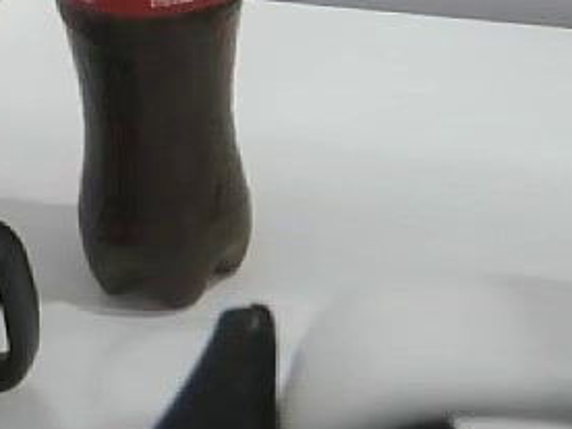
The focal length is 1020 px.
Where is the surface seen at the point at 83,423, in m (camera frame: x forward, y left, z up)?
(0.315, 0.061, -0.062)

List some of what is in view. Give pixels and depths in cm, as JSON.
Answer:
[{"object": "cola bottle", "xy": [148, 63], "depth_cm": 31.0}]

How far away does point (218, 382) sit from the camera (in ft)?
0.326

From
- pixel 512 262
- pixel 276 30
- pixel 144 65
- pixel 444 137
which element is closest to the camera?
pixel 144 65

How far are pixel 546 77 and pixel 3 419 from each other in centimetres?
32.7

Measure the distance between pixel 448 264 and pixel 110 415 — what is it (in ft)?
0.453

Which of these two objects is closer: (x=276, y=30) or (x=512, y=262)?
(x=512, y=262)

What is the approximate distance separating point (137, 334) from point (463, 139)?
18.9 cm

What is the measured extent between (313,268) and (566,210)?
0.111m

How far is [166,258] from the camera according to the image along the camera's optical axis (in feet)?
1.138

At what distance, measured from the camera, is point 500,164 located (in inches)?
17.59

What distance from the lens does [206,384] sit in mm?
99

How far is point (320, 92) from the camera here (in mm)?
506

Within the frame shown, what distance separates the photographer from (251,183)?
432mm

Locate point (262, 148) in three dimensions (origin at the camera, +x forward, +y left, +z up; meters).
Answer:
(0.458, 0.011, 0.030)

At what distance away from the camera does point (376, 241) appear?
0.396 m

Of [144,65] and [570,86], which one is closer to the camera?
[144,65]

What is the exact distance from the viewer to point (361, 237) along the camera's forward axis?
0.399 metres
